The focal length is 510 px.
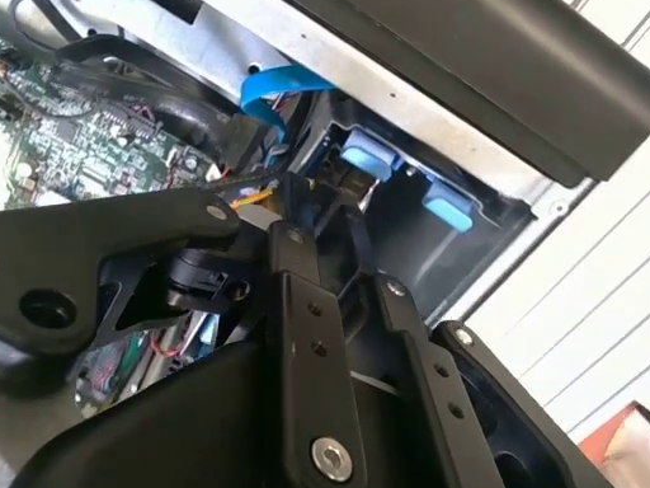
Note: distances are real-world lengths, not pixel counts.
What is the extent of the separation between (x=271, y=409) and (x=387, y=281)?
0.201 ft

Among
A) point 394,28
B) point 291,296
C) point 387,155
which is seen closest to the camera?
point 291,296

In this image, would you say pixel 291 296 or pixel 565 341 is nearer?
pixel 291 296

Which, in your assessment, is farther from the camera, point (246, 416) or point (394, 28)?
point (394, 28)

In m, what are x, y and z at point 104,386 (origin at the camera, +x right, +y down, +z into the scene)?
(-0.131, 0.085, 0.293)

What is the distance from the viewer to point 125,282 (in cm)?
9.0

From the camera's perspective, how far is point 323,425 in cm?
7.0

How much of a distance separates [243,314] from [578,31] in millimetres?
112

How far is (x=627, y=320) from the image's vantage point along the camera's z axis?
38.6 cm

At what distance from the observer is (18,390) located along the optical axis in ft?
0.210

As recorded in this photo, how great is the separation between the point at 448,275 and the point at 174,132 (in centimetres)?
18.6

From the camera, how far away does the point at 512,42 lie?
129 mm

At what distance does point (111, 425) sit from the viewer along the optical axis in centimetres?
6.2

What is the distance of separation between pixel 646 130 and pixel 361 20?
0.274 ft

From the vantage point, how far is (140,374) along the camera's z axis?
0.313m

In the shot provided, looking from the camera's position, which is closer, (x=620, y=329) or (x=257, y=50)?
(x=257, y=50)

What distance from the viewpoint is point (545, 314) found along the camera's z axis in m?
0.382

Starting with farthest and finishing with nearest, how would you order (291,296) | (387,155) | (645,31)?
(645,31)
(387,155)
(291,296)

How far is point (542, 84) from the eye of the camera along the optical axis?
13.3cm

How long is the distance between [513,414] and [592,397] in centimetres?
38.5

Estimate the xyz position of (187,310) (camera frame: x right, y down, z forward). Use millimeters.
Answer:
(-29, 14, 106)

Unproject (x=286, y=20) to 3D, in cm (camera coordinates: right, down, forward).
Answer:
(-1.0, -5.6, 12.4)

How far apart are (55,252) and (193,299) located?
0.035 meters
